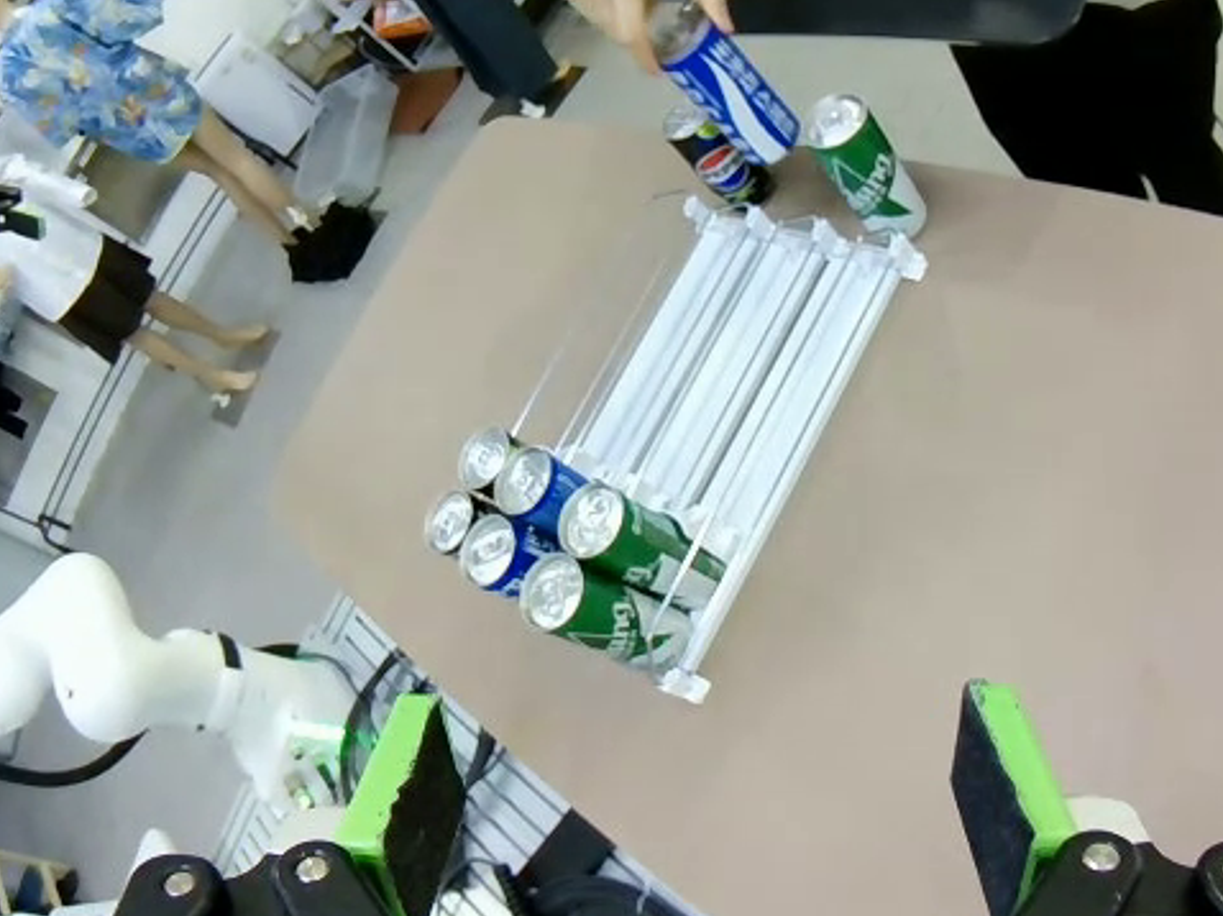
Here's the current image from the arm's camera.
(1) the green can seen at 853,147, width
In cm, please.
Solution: 4.9 centimeters
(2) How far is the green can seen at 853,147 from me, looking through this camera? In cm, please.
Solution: 63.9 centimeters
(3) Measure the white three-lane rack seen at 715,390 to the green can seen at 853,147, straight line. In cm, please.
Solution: 23.2 centimeters
